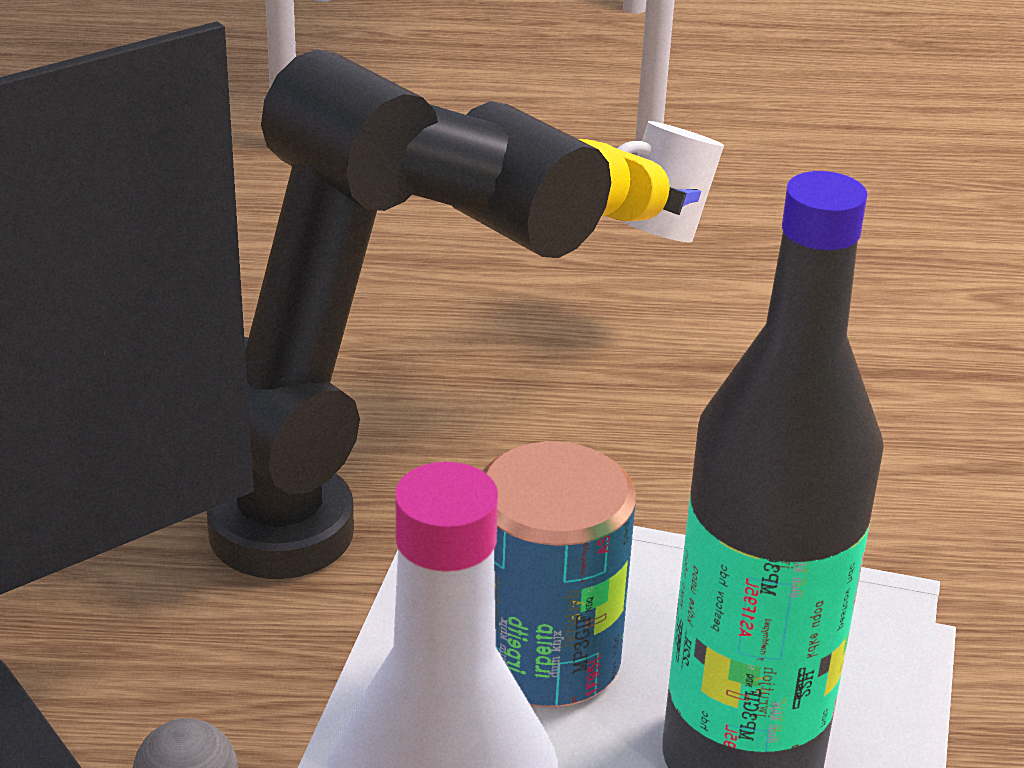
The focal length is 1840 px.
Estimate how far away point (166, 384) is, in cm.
116.9
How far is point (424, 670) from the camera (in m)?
0.559
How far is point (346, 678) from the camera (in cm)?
89.7
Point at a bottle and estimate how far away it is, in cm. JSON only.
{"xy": [778, 512], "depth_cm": 73.5}
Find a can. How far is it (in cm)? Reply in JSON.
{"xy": [561, 568], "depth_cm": 83.0}
